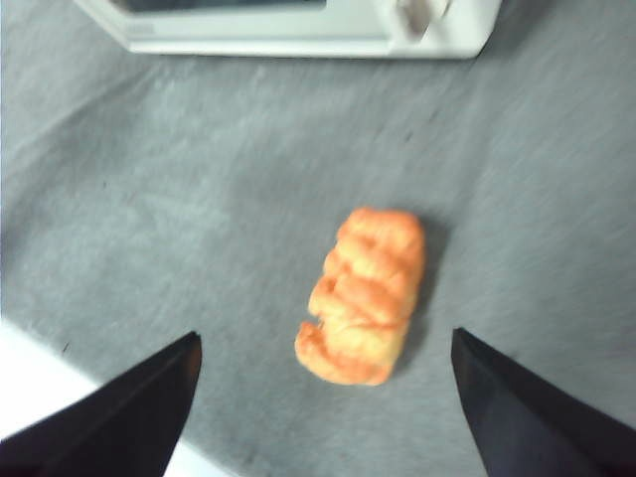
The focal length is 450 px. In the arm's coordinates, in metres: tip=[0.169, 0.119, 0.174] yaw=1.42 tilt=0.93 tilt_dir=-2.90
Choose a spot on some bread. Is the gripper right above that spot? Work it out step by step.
Bread: at (365, 294)
Where the gripper would land: (450, 406)
Gap right in the picture ≈ -0.033 m
Gap up in the picture ≈ 0.056 m
Picture right, in the arm's axes = (cos(yaw), sin(yaw)) = (cos(1.42), sin(1.42)) = (0.150, 0.989)
Picture up, in the arm's axes = (-sin(yaw), cos(yaw)) = (-0.989, 0.150)
Move = gap right × picture right + gap up × picture up = -0.033 × (0.150, 0.989) + 0.056 × (-0.989, 0.150) = (-0.060, -0.024) m
New position = tip + move = (0.169, 0.119) + (-0.060, -0.024) = (0.109, 0.095) m
Length of the move = √((-0.060)² + (-0.024)²) = 0.065 m
Lined up (within 0.02 m)? 0.065 ≥ 0.02, so no
